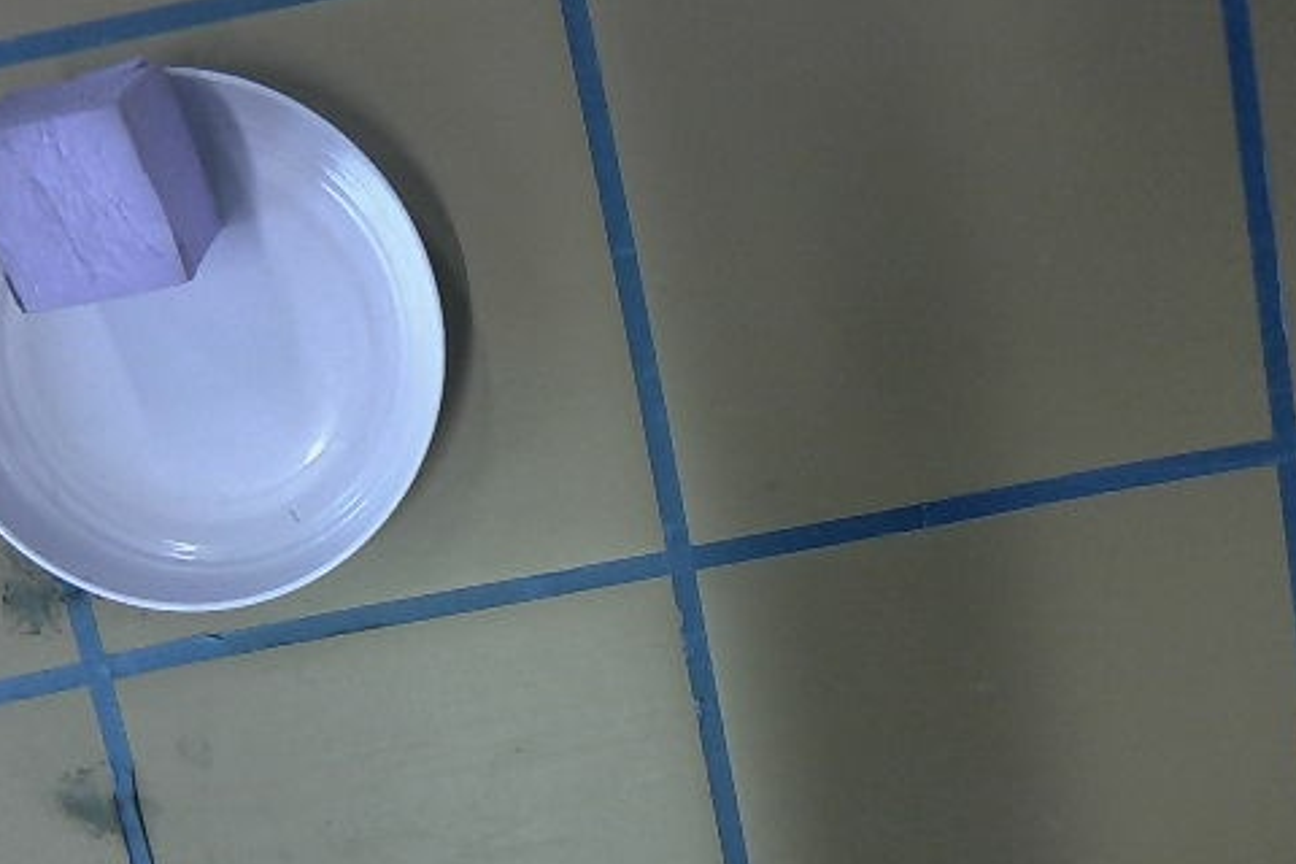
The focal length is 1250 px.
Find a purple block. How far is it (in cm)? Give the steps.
Position in the image: (82, 168)
Edges: (55, 85), (124, 292)
Size in pixels = sqrt((124 - 55)^2 + (292 - 85)^2) = 218 px
Actual size: about 7.3 cm
Depth = focal length * actual size / size in pixels = 1250 * 7.3 / 218 = 41.9 cm
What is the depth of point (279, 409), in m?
0.488
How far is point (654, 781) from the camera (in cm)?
50.8
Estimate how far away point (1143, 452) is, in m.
0.487
